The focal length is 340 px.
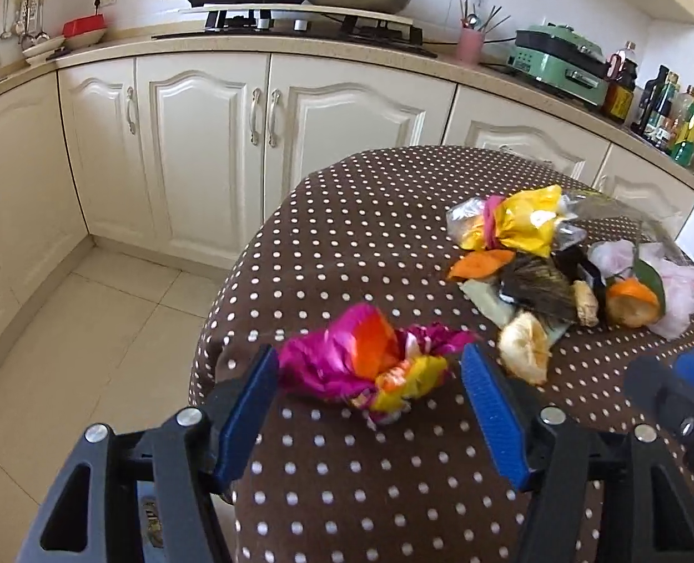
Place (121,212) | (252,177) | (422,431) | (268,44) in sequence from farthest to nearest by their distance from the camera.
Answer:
1. (121,212)
2. (252,177)
3. (268,44)
4. (422,431)

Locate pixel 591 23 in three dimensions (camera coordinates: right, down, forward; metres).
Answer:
(0.891, -0.947, 0.734)

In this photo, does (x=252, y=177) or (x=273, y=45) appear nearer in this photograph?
(x=273, y=45)

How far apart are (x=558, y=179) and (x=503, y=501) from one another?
16.46 inches

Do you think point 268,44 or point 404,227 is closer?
point 404,227

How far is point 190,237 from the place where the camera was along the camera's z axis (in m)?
1.02

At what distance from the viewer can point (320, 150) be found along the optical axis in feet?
2.47

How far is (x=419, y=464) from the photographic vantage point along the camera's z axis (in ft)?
0.39

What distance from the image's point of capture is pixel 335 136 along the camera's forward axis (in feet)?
2.38

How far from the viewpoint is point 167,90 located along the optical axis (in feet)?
2.27

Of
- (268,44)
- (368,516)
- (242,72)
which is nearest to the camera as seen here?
(368,516)

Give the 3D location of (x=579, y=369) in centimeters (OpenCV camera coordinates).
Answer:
(13.2, 5.3, 15.8)

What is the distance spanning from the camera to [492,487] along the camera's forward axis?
0.11m

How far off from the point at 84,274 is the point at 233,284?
1.30 metres

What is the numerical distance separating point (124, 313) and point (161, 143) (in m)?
0.57

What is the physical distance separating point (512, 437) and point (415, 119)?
2.353 feet

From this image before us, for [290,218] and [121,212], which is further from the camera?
[121,212]

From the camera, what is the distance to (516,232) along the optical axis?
188 mm

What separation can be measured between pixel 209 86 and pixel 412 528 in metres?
0.88

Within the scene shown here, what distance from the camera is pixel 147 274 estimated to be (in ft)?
3.66

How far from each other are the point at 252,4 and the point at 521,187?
2.617ft

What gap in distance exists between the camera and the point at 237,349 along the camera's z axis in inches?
5.89

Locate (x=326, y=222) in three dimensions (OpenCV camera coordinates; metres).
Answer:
(-0.014, -0.040, 0.230)
